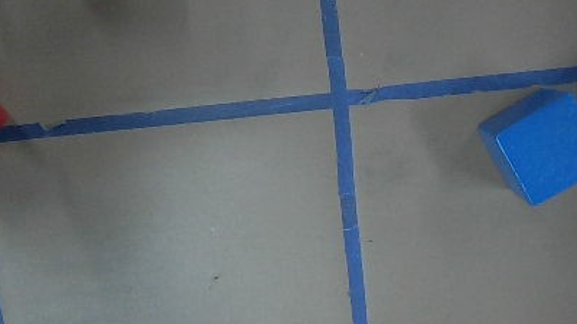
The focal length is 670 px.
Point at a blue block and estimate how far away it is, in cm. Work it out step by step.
Pixel: (543, 143)
Opposite edges: (519, 102), (566, 188)
Span in pixels = √((566 − 519)² + (188 − 102)²) = 98 px
Physical span ≈ 5.9 cm
Depth = focal length × physical span / span in pixels = 670 × 5.9 / 98 = 40.3 cm
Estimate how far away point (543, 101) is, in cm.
38.7
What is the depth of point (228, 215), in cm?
43.9
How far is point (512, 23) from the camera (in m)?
0.411
